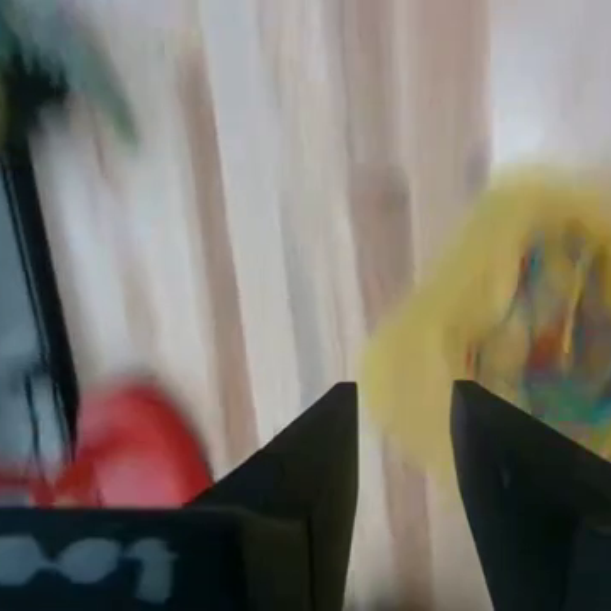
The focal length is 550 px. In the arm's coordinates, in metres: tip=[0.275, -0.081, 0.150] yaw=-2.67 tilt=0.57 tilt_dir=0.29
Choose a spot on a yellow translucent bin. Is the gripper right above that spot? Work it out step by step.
Yellow translucent bin: pixel (555, 313)
Spot straight below the gripper: (578, 274)
Error right in the image ≈ -0.009 m
Error up in the image ≈ -0.019 m
Image right, in the arm's axes = (cos(yaw), sin(yaw)) = (cos(-2.67), sin(-2.67)) = (-0.891, -0.454)
Image up, in the arm's axes = (-sin(yaw), cos(yaw)) = (0.454, -0.891)
Move = error right × image right + error up × image up = -0.009 × (-0.891, -0.454) + (-0.019) × (0.454, -0.891) = (-0.001, 0.021) m
Goal = tip + move = (0.275, -0.081) + (-0.001, 0.021) = (0.274, -0.060) m
Distance to move = √((-0.001)² + 0.021²) = 0.021 m
Lined up (within 0.02 m)? 0.021 ≥ 0.02, so no
